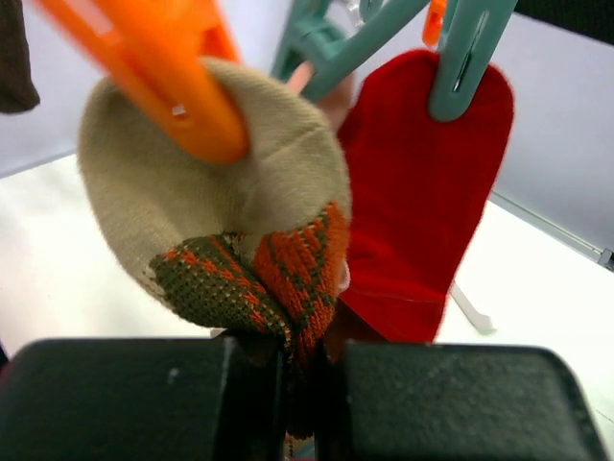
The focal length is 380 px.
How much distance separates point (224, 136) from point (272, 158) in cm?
1.0

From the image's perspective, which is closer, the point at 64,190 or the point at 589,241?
the point at 64,190

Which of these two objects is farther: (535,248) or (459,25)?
(535,248)

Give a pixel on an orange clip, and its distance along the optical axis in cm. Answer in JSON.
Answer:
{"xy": [164, 81], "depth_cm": 6.5}

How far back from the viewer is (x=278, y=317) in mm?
79

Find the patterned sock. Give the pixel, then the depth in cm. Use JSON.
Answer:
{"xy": [260, 221], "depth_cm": 8.3}

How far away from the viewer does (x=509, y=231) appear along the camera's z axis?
512mm

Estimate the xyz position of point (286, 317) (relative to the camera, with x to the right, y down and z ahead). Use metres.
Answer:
(-0.005, 0.018, 0.081)

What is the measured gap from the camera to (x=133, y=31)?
0.060 m

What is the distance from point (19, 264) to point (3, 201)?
0.113 metres

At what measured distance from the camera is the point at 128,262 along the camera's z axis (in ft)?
0.253

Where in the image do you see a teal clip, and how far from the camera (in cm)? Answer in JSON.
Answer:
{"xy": [465, 58], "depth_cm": 11.7}

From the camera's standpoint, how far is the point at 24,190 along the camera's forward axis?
0.467 meters

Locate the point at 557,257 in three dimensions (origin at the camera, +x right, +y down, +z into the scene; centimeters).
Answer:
(32.7, 3.3, 48.7)

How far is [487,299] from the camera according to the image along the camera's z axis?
1.316ft

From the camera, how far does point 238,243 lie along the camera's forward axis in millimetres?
86

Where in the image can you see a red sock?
[422,192]

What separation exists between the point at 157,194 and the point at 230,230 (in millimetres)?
17

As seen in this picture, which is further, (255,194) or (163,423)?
(255,194)

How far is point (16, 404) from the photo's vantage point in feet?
0.101

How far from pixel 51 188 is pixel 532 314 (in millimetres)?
600
